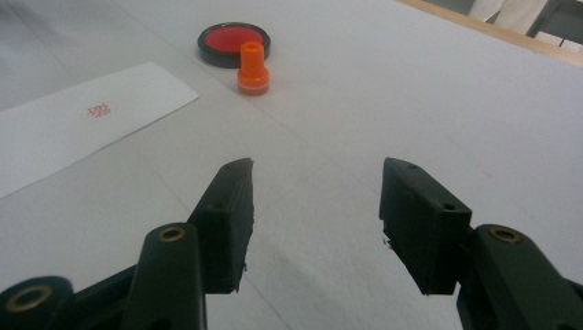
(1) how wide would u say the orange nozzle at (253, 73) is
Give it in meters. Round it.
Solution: 0.02 m.
